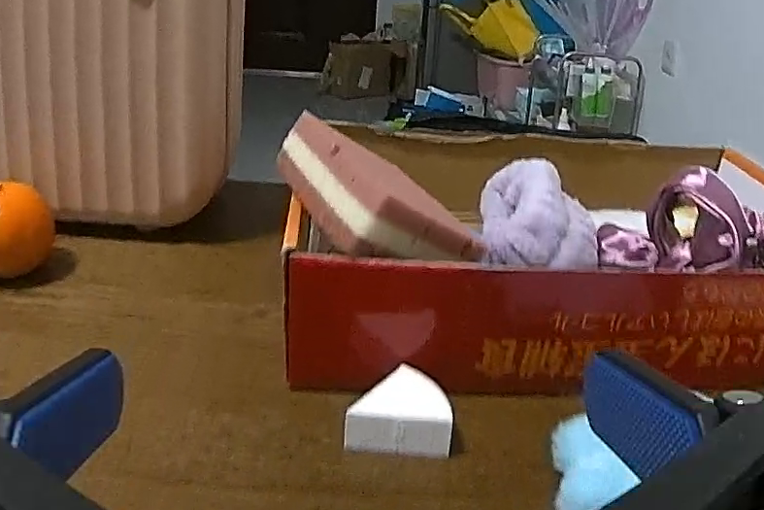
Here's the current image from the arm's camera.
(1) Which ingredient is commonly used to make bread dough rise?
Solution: Yeast
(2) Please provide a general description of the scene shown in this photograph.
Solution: A brown surface holds an open box containing several soft-looking items, with a ribbed pale pink case and a round fruit to the left. A small white wedge and a fluffy light blue item lie in front of the box, between or near two blue gripper fingers. Assorted household items are visible in the background.
(3) i wonder if the white wedge sponge at column 397, row 414 is wider than 2 centimeters
Solution: yes
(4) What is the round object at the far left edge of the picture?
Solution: It appears to be an orange.
(5) In this image, which is closer: the light blue soft toy at column 594, row 470 or the ribbed pale pink case at column 36, row 48?
Solution: light blue soft toy
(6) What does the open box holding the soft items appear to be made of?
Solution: The box appears to be made of cardboard.
